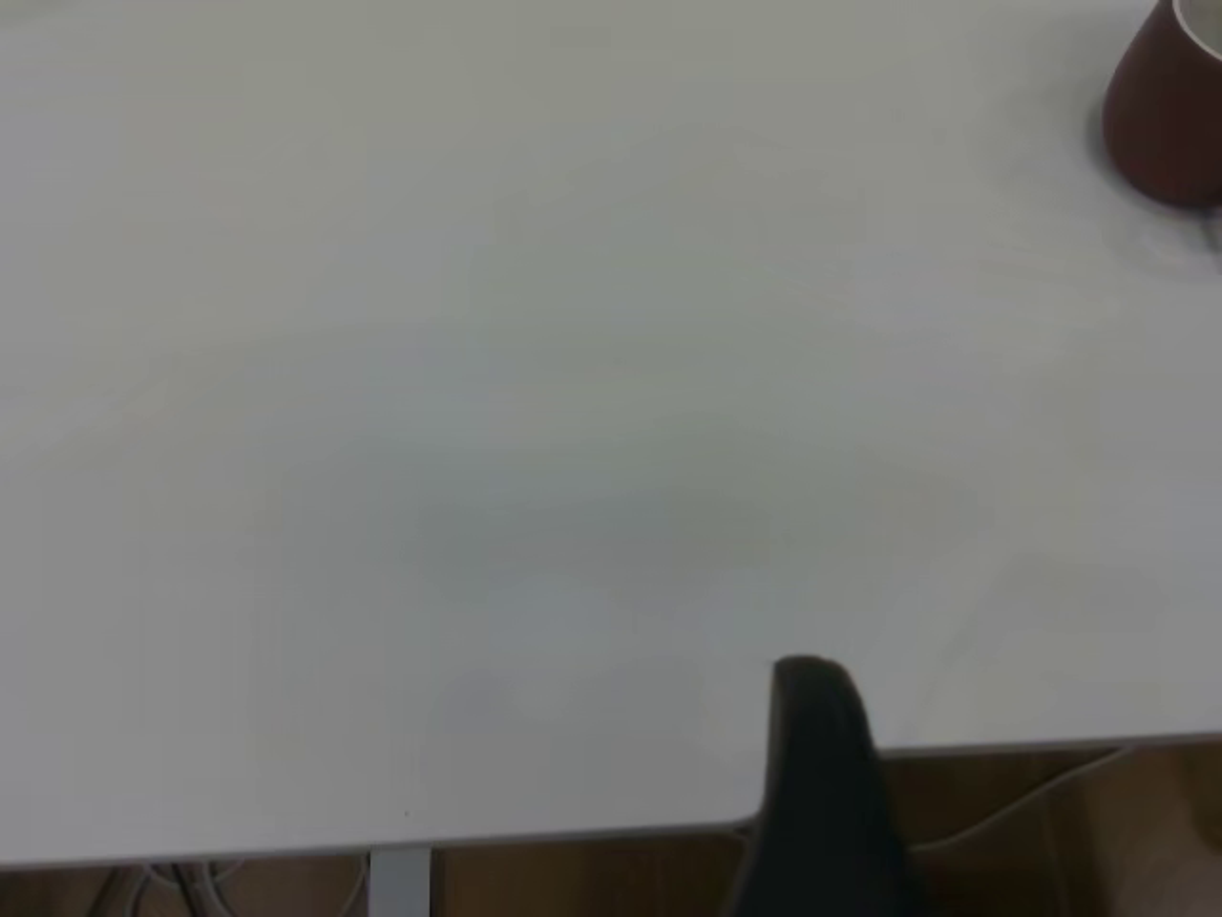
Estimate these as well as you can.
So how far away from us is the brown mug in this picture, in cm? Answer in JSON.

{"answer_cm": 52.5}

